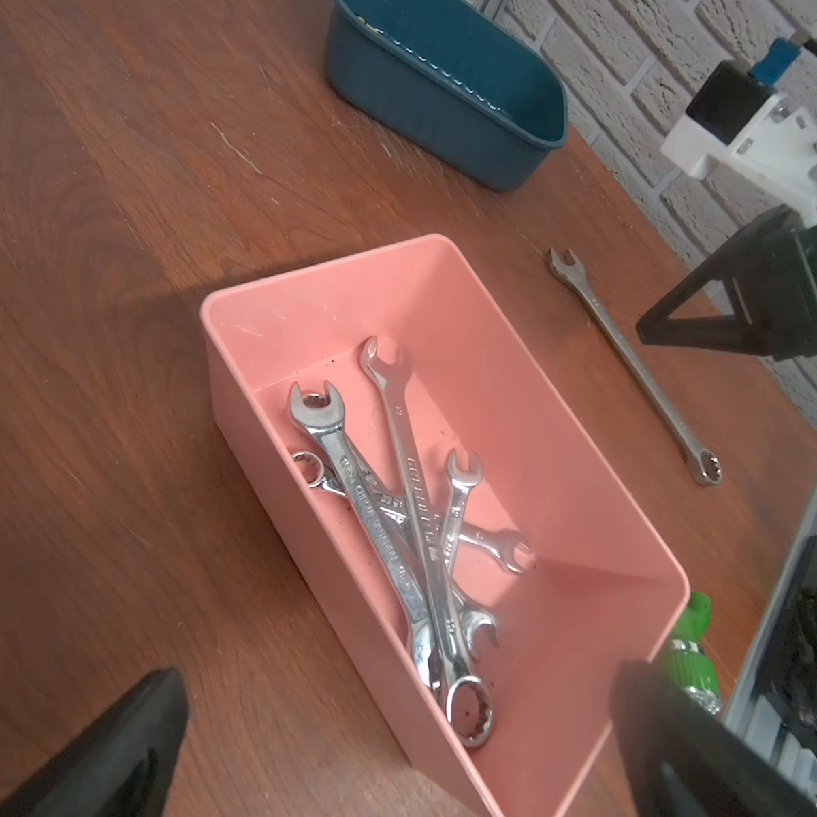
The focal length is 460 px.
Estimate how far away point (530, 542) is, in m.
0.30
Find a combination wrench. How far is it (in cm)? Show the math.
Pixel: (634, 369)
Opposite edges: (559, 254), (717, 484)
Apparent span = √((717 − 559)² + (484 − 254)²) = 279 px
Physical span ≈ 25.7 cm
Distance from the camera = focal length × physical span ÷ apparent span = 460 × 25.7 ÷ 279 = 42.4 cm
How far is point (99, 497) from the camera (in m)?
0.22
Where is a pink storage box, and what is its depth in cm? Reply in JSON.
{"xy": [466, 318], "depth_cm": 28.6}
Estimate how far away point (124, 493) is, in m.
0.22
